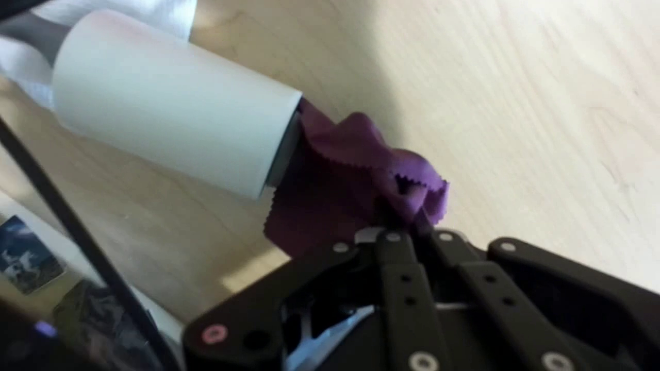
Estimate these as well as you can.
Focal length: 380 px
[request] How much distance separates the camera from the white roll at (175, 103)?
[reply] 0.173 m
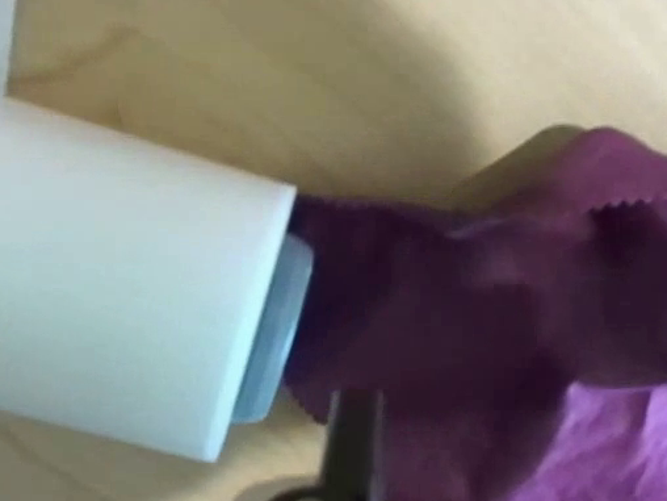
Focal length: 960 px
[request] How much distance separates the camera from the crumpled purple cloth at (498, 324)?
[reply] 0.238 m
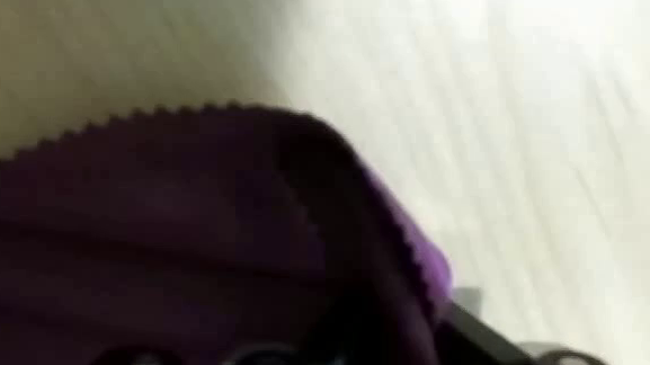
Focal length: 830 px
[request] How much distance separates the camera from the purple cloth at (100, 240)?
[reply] 0.151 m
